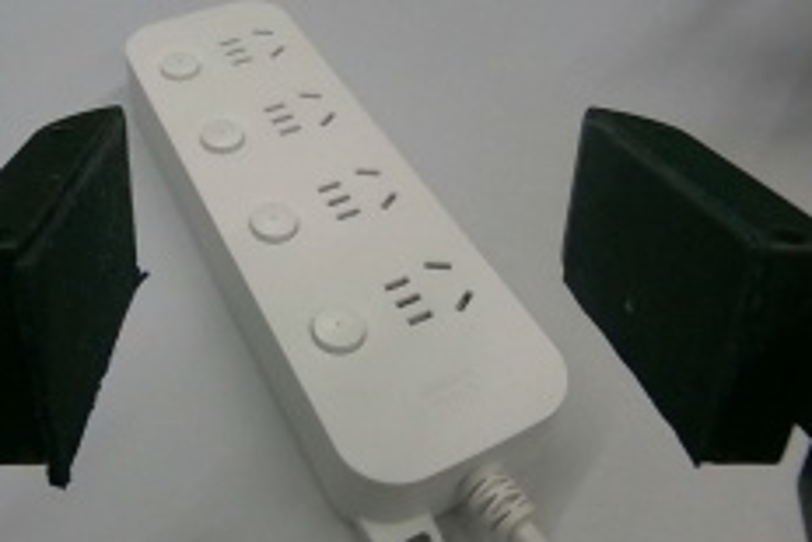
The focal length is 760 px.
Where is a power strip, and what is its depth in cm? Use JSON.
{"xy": [337, 250], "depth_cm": 22.8}
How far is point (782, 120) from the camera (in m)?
0.311
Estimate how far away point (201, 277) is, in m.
0.259
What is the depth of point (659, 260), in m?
0.089
